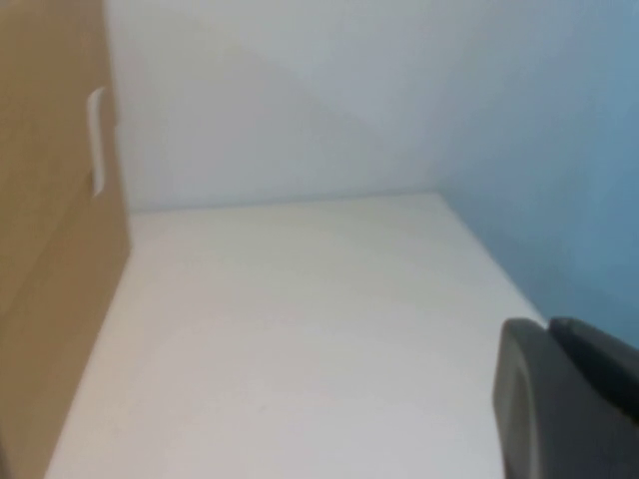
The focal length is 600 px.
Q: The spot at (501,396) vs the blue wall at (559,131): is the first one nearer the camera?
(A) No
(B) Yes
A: B
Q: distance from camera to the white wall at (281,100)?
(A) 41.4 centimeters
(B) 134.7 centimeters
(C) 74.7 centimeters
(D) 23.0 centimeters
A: C
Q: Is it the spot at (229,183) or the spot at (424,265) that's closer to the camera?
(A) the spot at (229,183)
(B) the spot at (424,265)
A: B
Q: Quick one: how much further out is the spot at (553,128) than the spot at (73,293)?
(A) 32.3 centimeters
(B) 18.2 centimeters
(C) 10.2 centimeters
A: A
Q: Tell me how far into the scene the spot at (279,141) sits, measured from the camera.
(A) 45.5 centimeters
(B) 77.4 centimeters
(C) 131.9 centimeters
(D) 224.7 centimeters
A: B
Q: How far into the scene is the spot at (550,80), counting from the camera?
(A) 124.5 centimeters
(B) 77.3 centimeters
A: B
